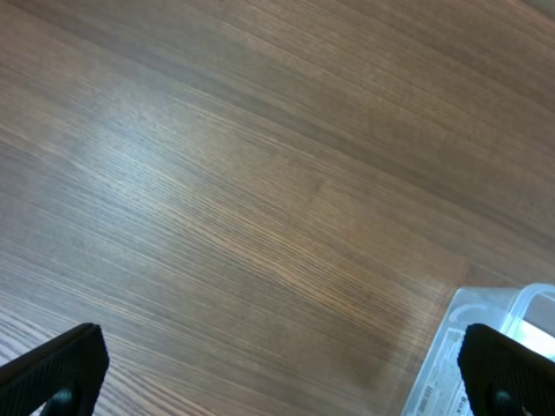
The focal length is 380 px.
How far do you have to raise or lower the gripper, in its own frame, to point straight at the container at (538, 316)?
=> 180 millimeters down
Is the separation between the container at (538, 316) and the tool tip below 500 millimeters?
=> Yes
